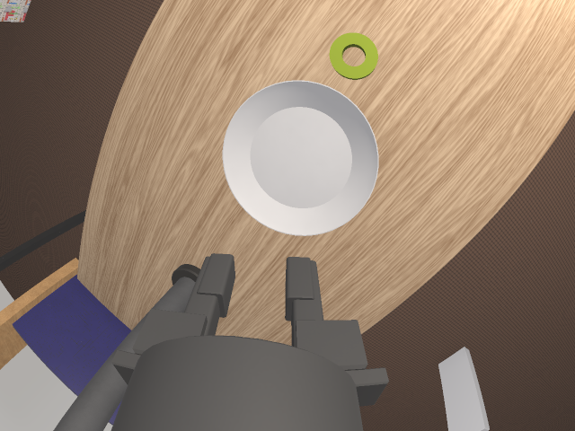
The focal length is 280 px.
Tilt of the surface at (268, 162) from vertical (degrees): 90
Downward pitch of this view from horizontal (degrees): 64
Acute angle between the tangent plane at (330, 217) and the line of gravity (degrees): 59
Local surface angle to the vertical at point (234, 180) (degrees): 57
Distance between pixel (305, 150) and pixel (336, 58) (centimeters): 14.0
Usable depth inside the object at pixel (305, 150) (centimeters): 2.2
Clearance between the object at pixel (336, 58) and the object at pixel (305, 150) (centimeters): 2.5
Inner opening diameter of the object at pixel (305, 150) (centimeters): 22.6
